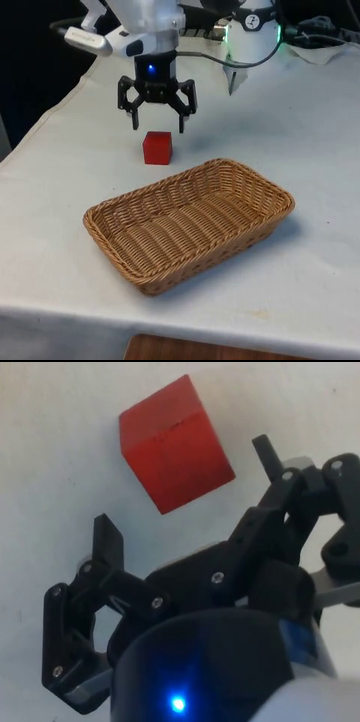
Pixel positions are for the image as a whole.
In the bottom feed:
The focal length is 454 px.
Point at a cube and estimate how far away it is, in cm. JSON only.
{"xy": [175, 444], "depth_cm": 24.3}
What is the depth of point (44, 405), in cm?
27.8
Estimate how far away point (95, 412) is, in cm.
28.2
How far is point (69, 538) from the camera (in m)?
0.34
